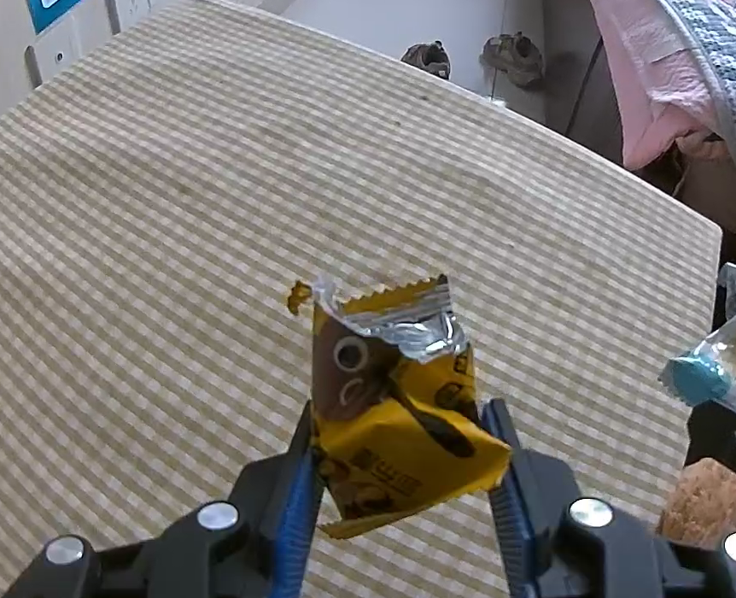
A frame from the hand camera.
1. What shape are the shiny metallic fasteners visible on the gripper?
The shiny fasteners on the gripper are round.
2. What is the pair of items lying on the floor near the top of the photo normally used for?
They appear to be shoes, which are normally worn to protect and cover the feet.
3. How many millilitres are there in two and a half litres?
There are 2,500 millilitres in two and a half litres.
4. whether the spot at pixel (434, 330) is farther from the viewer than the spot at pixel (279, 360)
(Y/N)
N
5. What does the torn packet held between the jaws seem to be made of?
Thin plastic film with a shiny, foil-like lining
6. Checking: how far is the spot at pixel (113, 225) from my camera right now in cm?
29.1
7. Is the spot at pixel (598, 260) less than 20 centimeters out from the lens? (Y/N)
N
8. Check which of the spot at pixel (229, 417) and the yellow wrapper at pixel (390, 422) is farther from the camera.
spot at pixel (229, 417)
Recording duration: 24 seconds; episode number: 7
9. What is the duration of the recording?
The duration of the recording is 24 seconds.
